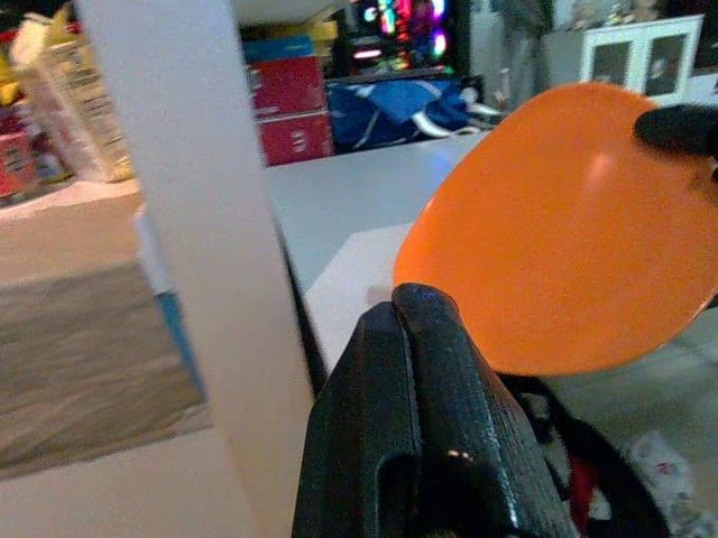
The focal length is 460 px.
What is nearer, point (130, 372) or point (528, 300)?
point (528, 300)

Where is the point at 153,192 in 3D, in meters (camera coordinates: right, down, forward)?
(-0.152, -0.053, 0.330)

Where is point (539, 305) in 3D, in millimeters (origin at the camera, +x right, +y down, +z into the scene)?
(120, 28, 311)

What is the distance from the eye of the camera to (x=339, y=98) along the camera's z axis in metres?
1.02

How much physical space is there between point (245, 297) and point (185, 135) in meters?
0.14

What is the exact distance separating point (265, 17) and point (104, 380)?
707 mm

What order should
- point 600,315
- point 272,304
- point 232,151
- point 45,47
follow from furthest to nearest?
point 45,47, point 272,304, point 232,151, point 600,315

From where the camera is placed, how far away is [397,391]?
0.211ft

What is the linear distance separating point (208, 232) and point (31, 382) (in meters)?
0.19

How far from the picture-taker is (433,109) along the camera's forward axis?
3.523ft

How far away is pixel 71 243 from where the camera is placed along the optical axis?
1.313ft

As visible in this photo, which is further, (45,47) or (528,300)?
(45,47)

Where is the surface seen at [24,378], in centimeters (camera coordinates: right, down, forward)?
(-27.2, 9.1, 36.2)

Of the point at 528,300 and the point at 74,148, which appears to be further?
the point at 74,148

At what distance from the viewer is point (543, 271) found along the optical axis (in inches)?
12.75

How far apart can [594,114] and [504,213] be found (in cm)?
9.5

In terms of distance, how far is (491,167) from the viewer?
15.15 inches

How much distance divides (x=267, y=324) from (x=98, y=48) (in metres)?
0.24

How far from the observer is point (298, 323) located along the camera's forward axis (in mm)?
420

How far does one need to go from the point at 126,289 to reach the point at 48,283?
54 mm

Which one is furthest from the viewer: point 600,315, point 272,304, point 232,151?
point 272,304

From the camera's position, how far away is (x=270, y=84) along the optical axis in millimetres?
886

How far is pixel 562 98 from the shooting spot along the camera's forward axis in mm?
351
